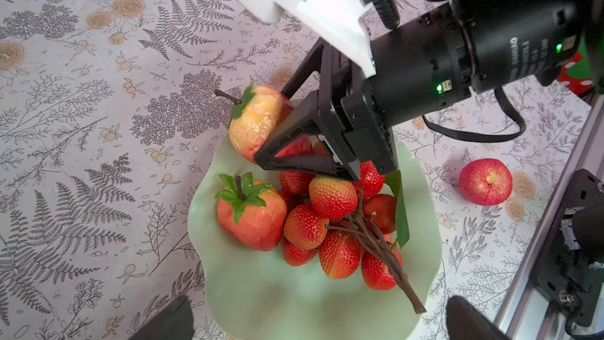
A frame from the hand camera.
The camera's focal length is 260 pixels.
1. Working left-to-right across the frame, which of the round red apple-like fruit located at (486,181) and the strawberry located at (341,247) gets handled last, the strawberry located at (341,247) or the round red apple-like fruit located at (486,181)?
The round red apple-like fruit.
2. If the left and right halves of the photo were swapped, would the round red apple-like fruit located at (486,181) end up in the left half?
Yes.
